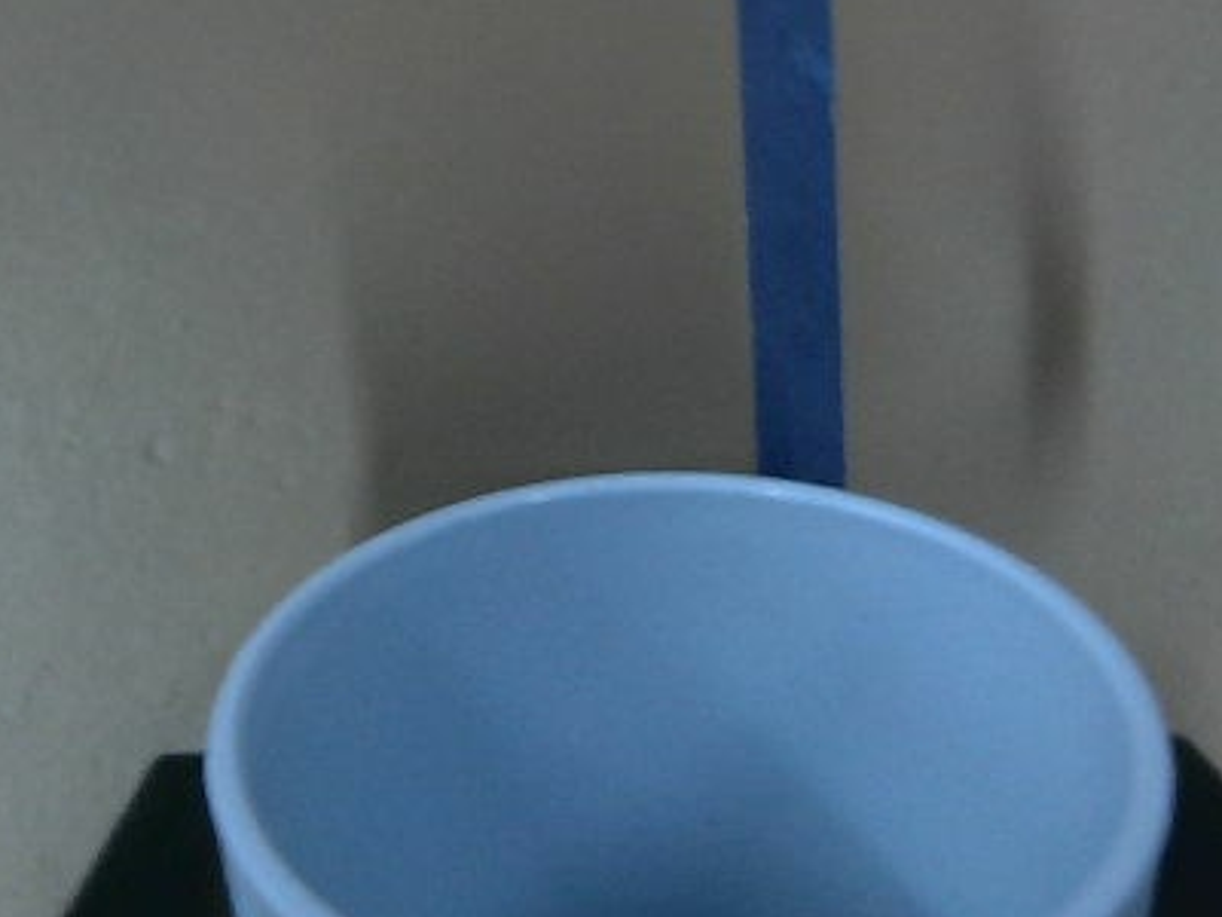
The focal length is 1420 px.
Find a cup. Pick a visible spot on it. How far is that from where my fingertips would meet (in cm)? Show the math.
Where the fingertips would meet: pixel (661, 775), depth: about 16.0 cm
Cup: pixel (621, 732), depth: about 15.1 cm
Ahead = object depth - fingertip depth = 15.1 - 16.0 = -0.9 cm
Right of the fingertips: about -0.5 cm
Down from the fingertips: about -0.8 cm
Distance = sqrt(ahead^2 + right^2 + down^2) = sqrt((-0.9)^2 + (-0.5)^2 + (-0.8)^2) = 1.3 cm
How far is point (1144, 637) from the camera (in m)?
0.167
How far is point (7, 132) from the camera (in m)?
0.152
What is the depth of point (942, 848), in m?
0.146
